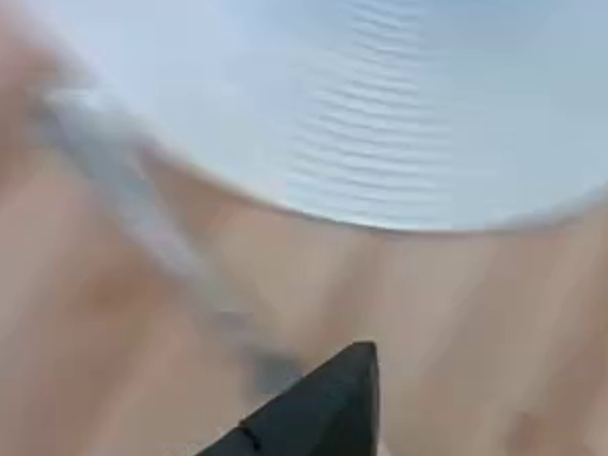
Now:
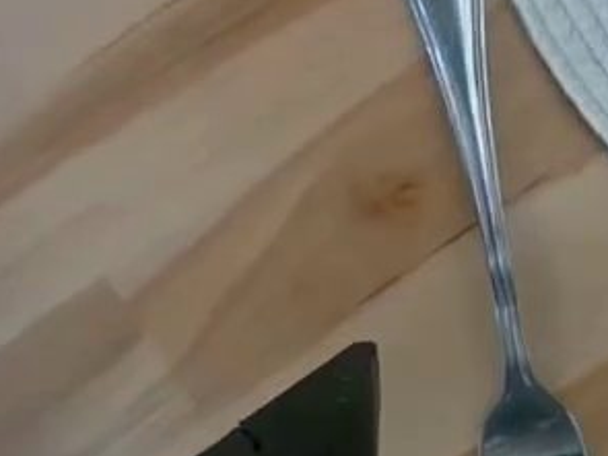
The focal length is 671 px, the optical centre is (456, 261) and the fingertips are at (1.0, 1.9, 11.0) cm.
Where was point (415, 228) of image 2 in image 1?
[134, 301]
